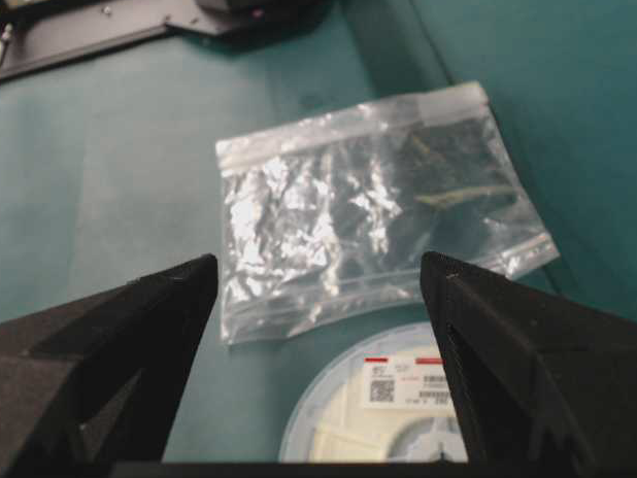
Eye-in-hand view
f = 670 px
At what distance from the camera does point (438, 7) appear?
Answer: Looks like 62.7 centimeters.
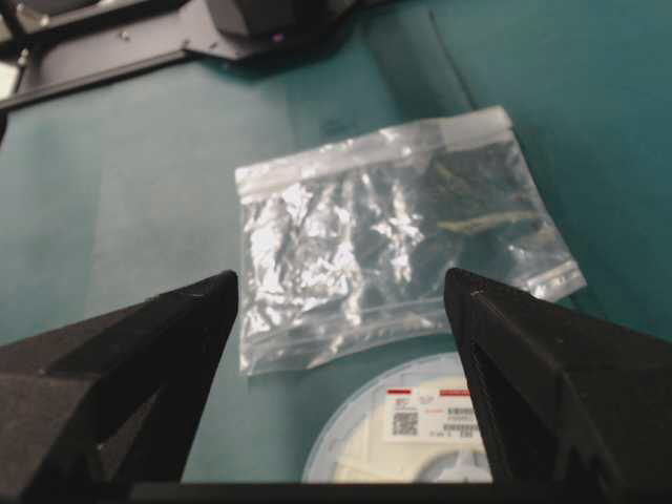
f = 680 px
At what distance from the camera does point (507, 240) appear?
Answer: Looks like 44.6 centimeters.
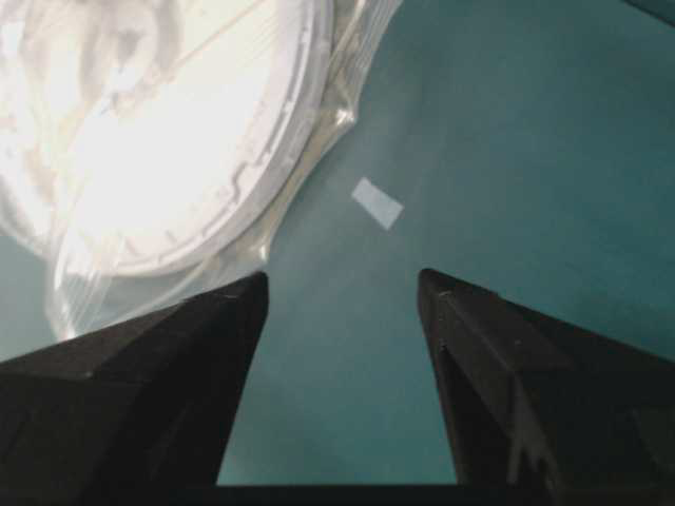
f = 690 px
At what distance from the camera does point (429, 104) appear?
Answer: Looks like 19.9 centimeters.
